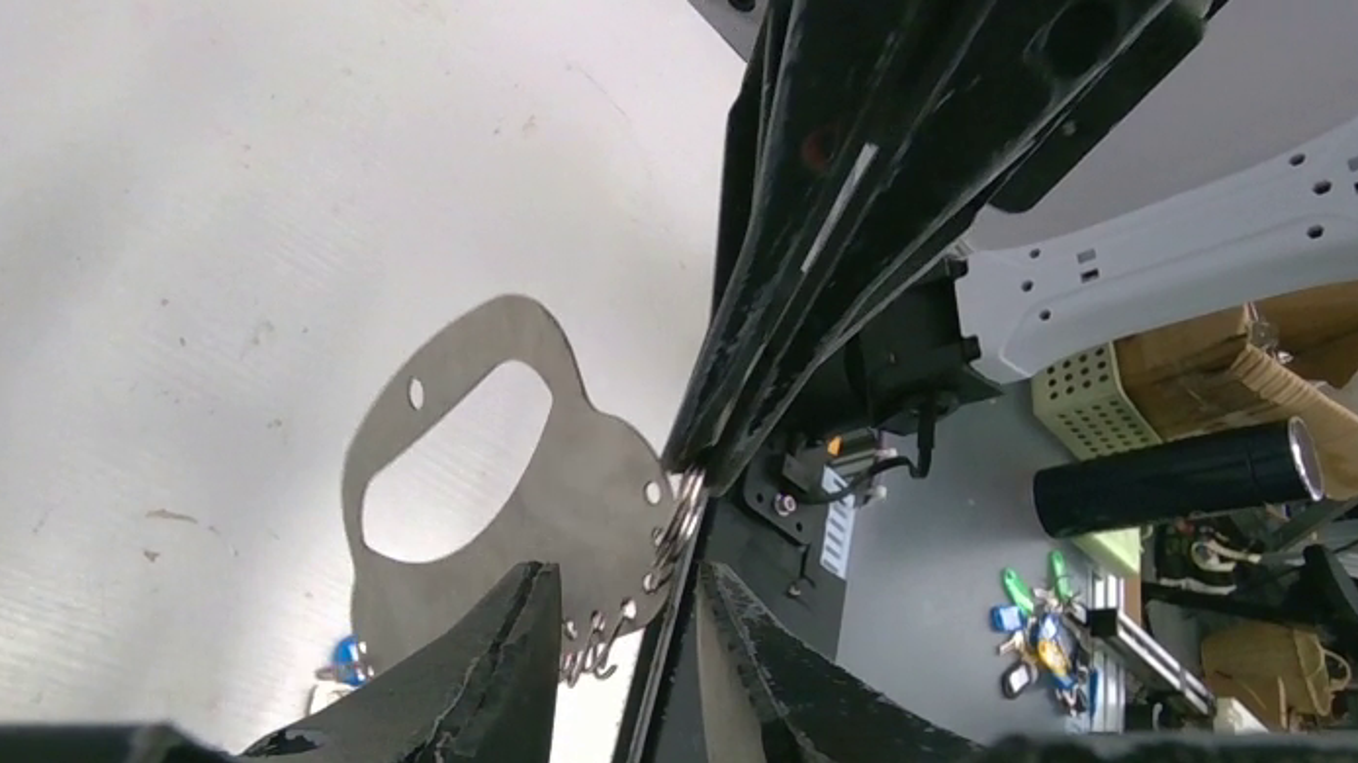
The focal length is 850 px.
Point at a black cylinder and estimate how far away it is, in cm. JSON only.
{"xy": [1243, 468], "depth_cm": 70.0}
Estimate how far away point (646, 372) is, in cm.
50.7
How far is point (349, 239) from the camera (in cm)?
39.8
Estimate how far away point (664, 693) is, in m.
0.468
